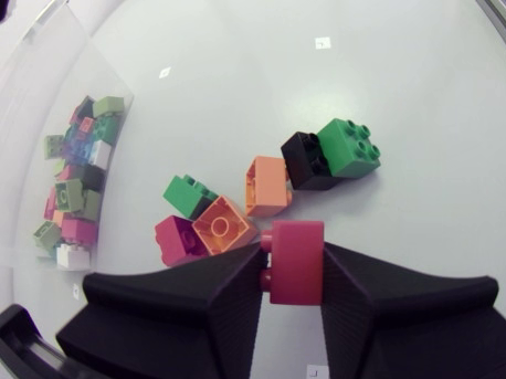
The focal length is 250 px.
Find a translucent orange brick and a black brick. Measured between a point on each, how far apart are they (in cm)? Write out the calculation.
Translucent orange brick: at (223, 224), depth ≈ 16.4 cm
Black brick: at (303, 158), depth ≈ 14.7 cm
Gap across the image ≈ 6.8 cm
Depth gap = 16.4 − 14.7 = 1.7 cm
Distance = √(gap across the image² + depth gap²) = √(6.8² + 1.7²) = 7.0 cm
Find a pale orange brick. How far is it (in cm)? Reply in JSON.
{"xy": [267, 185], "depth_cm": 14.9}
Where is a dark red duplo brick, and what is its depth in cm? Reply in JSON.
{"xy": [299, 245], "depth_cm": 9.0}
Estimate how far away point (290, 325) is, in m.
0.147
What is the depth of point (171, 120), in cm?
23.2
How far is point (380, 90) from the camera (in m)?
0.190
